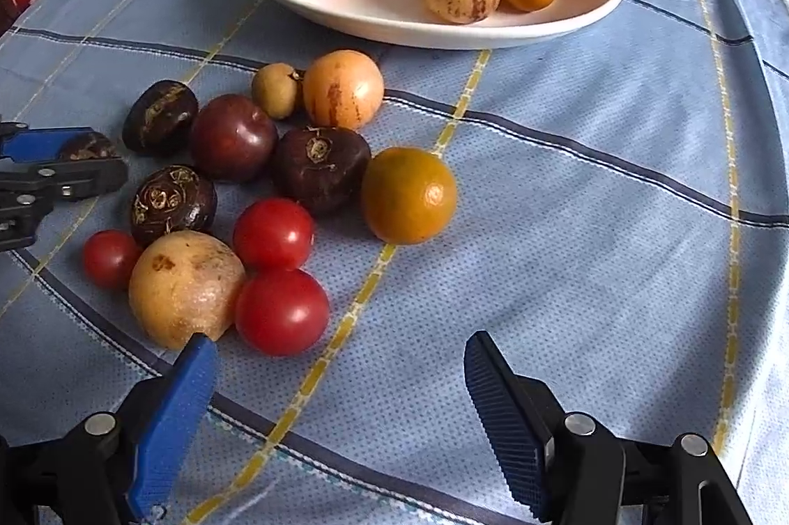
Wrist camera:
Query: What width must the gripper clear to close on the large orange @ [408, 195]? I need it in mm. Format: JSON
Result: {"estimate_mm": 35}
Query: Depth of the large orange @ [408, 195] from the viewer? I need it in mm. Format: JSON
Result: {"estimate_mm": 148}
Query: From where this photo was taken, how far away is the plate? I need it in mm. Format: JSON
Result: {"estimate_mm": 231}
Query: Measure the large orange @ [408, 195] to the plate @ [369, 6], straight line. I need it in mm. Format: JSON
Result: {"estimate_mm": 147}
